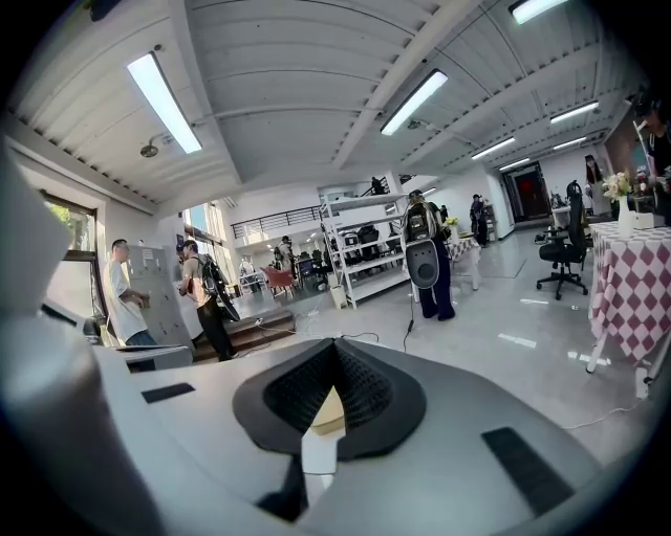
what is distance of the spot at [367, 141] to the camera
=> 8.1 feet.
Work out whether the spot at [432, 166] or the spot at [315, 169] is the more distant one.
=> The spot at [432, 166].
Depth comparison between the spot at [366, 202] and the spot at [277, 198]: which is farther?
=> The spot at [277, 198].
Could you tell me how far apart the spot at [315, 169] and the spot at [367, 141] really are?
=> 3.7 feet.
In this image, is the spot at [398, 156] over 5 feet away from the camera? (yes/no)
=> Yes.
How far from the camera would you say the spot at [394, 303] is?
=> 7.7 feet.
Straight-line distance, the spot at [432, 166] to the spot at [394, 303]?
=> 14.2 feet.
